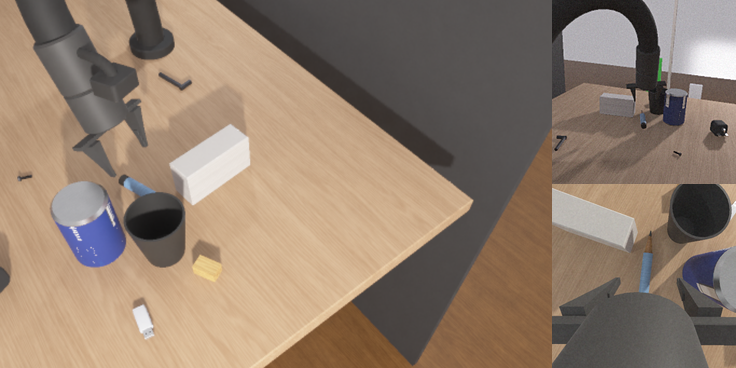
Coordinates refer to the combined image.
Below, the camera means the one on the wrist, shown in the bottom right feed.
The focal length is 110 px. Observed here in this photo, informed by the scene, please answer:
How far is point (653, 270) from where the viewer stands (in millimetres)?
216

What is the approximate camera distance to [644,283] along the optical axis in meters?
0.20

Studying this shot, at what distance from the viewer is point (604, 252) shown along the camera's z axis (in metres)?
0.22

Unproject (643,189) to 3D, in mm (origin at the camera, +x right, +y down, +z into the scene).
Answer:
(-1, -174, 202)

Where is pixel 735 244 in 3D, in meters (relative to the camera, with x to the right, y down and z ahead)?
(0.192, -0.067, 0.205)

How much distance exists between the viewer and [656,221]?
0.678 feet

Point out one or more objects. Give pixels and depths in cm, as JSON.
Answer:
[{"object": "marker", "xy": [646, 266], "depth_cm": 19.8}, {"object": "cup", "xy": [698, 210], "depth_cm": 16.9}, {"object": "can", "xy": [734, 278], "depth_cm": 10.5}, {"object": "block", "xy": [586, 219], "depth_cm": 14.7}]

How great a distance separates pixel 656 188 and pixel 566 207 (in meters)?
0.16

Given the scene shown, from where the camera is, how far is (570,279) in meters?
0.22

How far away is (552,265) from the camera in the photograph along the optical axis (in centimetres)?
22.1

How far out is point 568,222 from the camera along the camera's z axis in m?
0.15

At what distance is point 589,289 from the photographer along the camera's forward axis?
0.22m
